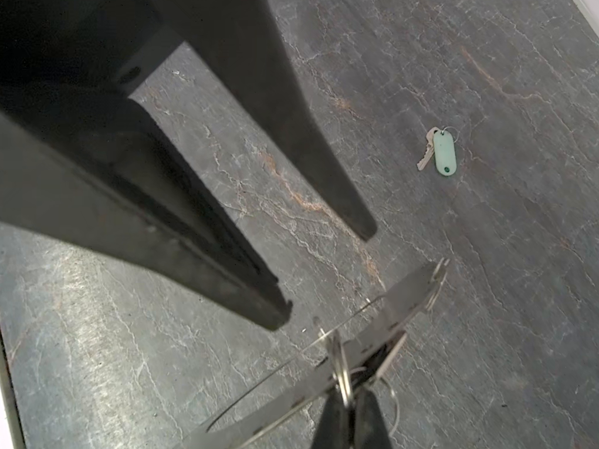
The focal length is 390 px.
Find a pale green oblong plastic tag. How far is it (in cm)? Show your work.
Position in the image: (444, 142)
Edges: (441, 129), (447, 176)
Span in pixels = √((447 − 441)² + (176 − 129)²) = 47 px
True span ≈ 4.8 cm
Distance = focal length × true span / span in pixels = 390 × 4.8 / 47 = 39.8 cm
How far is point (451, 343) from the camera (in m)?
0.365
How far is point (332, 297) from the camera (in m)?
0.361
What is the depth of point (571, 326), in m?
0.388
